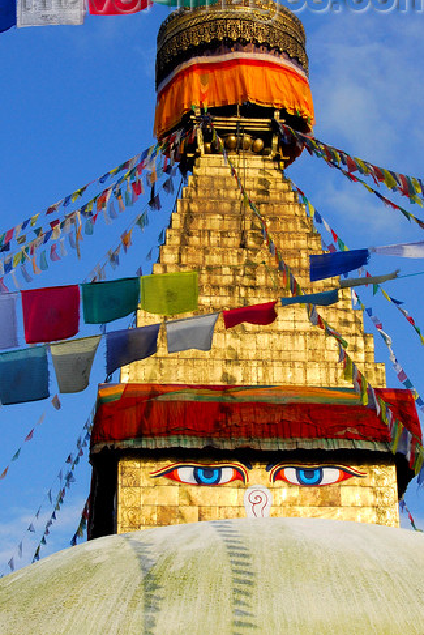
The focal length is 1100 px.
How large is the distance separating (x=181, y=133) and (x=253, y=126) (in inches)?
35.7

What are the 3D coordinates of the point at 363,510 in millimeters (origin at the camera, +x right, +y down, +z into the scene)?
(1373, 1746, 9913)

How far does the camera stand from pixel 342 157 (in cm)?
1199

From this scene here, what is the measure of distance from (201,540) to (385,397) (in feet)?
10.9

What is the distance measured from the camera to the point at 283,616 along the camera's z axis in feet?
21.6

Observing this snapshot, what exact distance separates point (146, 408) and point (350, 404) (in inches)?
75.0

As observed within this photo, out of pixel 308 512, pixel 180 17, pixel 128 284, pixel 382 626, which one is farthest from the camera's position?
pixel 180 17

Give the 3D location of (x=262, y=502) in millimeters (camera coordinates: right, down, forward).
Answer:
(456, 1653, 9806)

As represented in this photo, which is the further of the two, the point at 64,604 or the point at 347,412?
the point at 347,412

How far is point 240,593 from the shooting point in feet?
22.4

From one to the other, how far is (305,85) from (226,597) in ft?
29.8

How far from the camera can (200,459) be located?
10.0 m

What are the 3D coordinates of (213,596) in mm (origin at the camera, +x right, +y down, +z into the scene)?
(8, 1731, 6817)

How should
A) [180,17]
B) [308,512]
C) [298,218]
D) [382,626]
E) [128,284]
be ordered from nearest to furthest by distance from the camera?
[382,626] < [128,284] < [308,512] < [298,218] < [180,17]

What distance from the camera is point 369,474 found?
33.2ft

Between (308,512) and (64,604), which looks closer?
(64,604)

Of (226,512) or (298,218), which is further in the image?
(298,218)

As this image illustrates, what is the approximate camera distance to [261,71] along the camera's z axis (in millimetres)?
13890

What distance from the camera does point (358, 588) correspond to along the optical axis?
6.89 metres

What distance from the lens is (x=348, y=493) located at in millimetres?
10010

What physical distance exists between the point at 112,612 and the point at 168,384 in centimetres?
375

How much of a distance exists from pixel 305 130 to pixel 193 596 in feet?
28.6

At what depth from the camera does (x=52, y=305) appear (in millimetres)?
8051
